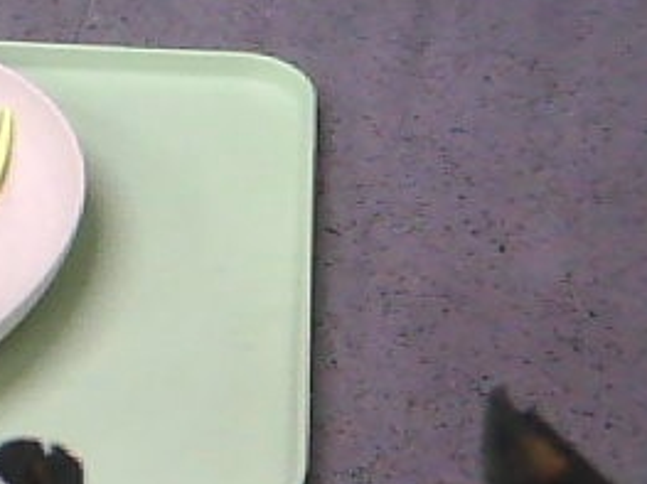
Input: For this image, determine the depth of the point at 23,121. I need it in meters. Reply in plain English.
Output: The distance between the lens and the point at 23,121 is 0.470 m.
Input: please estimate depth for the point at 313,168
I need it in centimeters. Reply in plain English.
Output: The point at 313,168 lies at roughly 48.7 cm from the camera.
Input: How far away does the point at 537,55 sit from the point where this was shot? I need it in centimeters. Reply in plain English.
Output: In this image, the depth of the point at 537,55 is roughly 56.8 cm.
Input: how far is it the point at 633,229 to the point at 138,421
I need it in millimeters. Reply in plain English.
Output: From the point at 633,229 to the point at 138,421 it is 206 mm.
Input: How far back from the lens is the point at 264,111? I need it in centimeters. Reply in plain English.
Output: The range from the camera to the point at 264,111 is 51.6 cm.
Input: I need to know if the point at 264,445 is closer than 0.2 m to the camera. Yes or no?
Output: no
